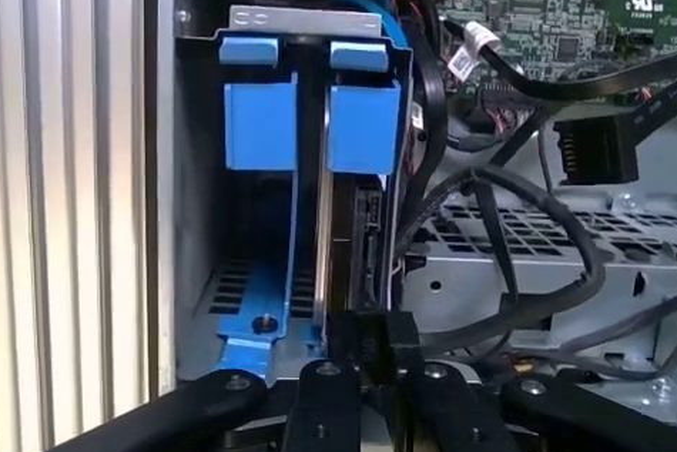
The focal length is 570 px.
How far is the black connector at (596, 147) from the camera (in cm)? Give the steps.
True size ≈ 1.4 cm
Endpoints: (593, 116), (601, 183)
Size in the image = √((601 - 593)² + (183 - 116)²) = 67 px
Distance = focal length · true size / size in the image = 570 · 1.4 / 67 = 11.9 cm
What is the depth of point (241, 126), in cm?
16.7
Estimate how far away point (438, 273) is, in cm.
23.9
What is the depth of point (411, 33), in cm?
21.3
